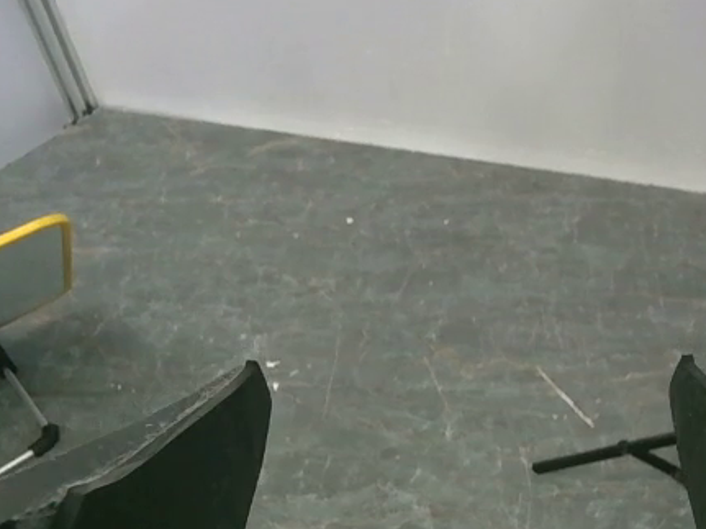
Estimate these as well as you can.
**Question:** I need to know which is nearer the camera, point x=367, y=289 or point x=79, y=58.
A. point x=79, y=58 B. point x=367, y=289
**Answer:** B.

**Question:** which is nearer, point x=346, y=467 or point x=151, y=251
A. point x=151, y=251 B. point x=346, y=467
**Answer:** B.

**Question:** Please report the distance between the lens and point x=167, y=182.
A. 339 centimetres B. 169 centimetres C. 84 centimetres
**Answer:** C.

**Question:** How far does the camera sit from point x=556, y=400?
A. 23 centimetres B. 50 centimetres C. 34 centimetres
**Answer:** B.

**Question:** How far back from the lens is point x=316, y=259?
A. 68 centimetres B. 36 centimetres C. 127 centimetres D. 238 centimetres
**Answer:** A.

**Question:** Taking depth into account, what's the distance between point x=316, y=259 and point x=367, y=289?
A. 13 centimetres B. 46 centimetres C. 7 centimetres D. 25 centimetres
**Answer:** C.

